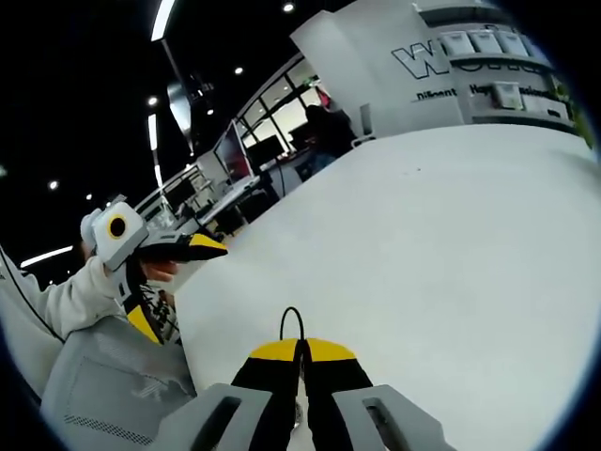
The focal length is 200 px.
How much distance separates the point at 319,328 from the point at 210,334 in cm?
18.2

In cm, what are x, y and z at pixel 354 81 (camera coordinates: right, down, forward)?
(57.6, -175.3, 163.6)

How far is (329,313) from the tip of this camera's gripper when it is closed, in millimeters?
88

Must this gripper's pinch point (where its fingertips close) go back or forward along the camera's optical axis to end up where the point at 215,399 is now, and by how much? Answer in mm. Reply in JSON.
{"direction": "back", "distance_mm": 82}

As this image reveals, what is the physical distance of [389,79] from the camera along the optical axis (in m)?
1.397

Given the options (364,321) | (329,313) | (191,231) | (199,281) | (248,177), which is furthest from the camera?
(191,231)

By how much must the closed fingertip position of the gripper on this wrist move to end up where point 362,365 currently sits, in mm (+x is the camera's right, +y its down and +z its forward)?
(47, 46, 14)

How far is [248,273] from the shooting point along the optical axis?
37.0 centimetres

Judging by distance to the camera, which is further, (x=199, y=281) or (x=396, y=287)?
(x=199, y=281)

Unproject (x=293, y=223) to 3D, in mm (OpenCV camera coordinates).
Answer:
(-22, -39, 476)

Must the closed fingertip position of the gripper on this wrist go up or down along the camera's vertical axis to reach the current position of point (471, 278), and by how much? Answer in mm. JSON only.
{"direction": "up", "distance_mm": 22}

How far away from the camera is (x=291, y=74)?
264.6 centimetres

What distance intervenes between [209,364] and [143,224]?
0.203m

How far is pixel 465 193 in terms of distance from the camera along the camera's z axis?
24.7 cm

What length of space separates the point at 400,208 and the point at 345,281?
0.564 ft

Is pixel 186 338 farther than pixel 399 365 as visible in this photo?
Yes

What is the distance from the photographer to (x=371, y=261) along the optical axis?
9.58 inches

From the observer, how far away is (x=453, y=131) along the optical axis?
0.558 meters

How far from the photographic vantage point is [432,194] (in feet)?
0.964

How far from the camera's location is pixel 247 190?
26.48 inches

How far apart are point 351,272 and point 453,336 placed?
15.0 centimetres

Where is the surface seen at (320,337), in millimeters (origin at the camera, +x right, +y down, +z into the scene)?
(18, 100, 185)

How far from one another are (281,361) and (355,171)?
0.623 metres

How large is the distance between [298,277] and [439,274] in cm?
19.2

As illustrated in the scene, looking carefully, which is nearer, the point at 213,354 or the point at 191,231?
the point at 213,354

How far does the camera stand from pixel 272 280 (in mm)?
313

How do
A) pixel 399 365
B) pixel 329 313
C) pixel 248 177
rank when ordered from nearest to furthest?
1. pixel 399 365
2. pixel 329 313
3. pixel 248 177
